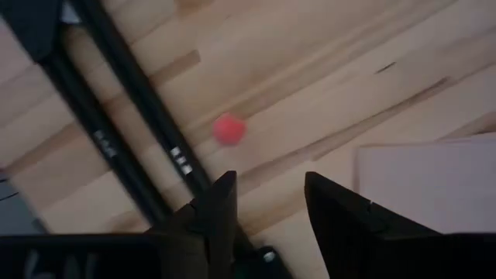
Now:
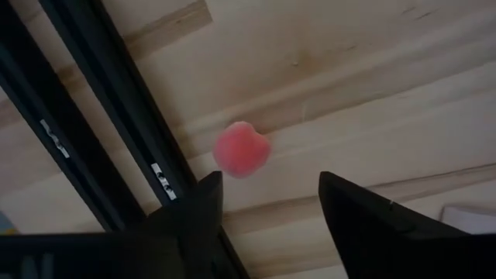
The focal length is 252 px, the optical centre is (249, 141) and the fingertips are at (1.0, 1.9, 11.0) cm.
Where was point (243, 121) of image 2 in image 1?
[227, 112]
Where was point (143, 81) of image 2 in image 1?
[162, 99]
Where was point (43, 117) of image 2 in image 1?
[99, 128]
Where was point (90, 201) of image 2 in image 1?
[129, 187]
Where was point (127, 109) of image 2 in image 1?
[157, 115]
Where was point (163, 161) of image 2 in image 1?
[180, 146]
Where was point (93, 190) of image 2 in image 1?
[131, 178]
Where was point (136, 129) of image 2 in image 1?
[163, 128]
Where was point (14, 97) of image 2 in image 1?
[76, 119]
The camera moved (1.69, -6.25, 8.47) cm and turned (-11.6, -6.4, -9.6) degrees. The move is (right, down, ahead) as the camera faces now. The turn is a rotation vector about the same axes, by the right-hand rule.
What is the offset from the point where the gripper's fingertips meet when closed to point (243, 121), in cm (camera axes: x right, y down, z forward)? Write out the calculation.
In image 1: (227, 112)
Lens distortion: small
With the camera's turn undone = (227, 112) rotated by (11.6, 6.4, 9.6) degrees = (265, 58)
Shift in y = 58 - 121 = -63 px
Pixels from centre = 58 - 141 = -83 px
Depth = (focal length * move down - pixels from centre * move ahead) / shift = (252 * (-6.25) - (-83) * 8.47) / (-63) = (-1575 - (-703.01)) / (-63) = -871.99 / (-63) = 13.8 cm
Right of the camera = (x - centre x) * depth / focal length = (243 - 249) * 13.8 / 252 = -0.3 cm
Down from the camera = (y - centre y) * depth / focal length = (121 - 141) * 13.8 / 252 = -1.1 cm
Offset = (right, down, depth) - fingertips = (-0.3, -1.1, 13.8) - (1.0, 1.9, 11.0) = (-1.3, -3.0, 2.8) cm
Between the fingers? no
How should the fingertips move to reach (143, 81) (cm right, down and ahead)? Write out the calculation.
In image 1: (162, 99)
Lens distortion: small
With the camera's turn undone = (162, 99) rotated by (11.6, 6.4, 9.6) degrees = (201, 34)
Shift in x = 201 - 143 = 58 px
Pixels from centre = 201 - 249 = -48 px
Depth = (focal length * move right - pixels from centre * move ahead) / shift = (252 * 1.69 - (-48) * 8.47) / 58 = (425.88 - (-406.56)) / 58 = 832.44 / 58 = 14.4 cm
Right of the camera = (x - centre x) * depth / focal length = (143 - 249) * 14.4 / 252 = -6.1 cm
Down from the camera = (y - centre y) * depth / focal length = (81 - 141) * 14.4 / 252 = -3.4 cm
Offset = (right, down, depth) - fingertips = (-6.1, -3.4, 14.4) - (1.0, 1.9, 11.0) = (-7.1, -5.3, 3.4) cm
Between the fingers? no
